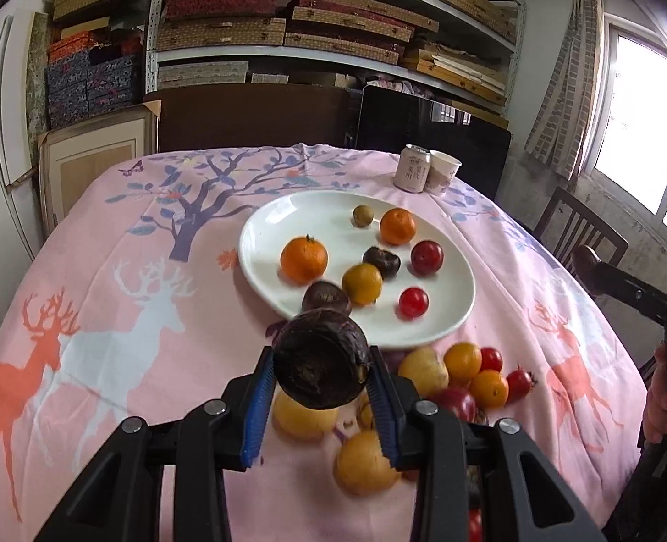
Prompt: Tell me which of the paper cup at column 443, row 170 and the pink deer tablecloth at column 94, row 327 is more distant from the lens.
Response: paper cup

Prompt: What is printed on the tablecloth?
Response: It is printed with deer and trees with leafy branches.

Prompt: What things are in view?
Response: A gripper holding a dark round object, a white plate with fruit, more fruit on a tablecloth, a can, a cup, a chair, a window with a curtain, and shelves of boxes.

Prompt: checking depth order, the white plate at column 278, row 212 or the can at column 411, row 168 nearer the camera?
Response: white plate

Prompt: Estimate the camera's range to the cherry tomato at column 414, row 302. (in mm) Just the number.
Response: 252

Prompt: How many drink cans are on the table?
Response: One

